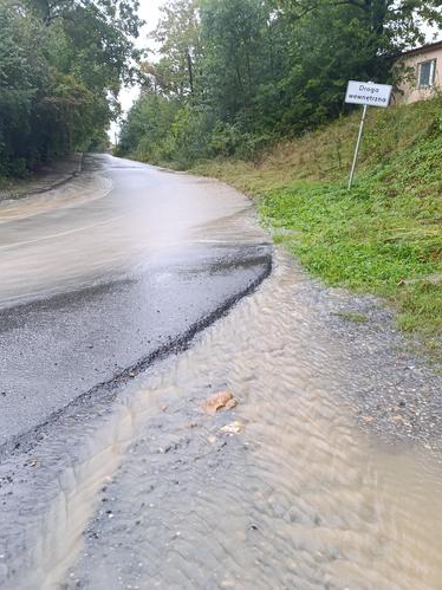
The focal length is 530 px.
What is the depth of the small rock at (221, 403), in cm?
399.6
